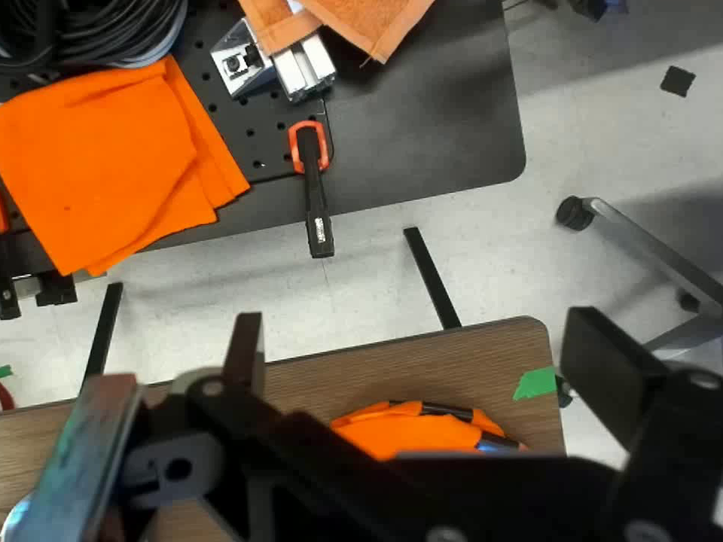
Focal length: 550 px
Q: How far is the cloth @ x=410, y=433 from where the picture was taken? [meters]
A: About 0.521 m.
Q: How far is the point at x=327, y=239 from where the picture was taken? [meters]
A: About 0.438 m.
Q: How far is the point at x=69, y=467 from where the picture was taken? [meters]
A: About 0.088 m.
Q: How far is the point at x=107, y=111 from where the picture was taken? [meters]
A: About 0.430 m.
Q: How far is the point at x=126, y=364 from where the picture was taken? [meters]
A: About 1.258 m.
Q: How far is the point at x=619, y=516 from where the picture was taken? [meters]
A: About 0.076 m.
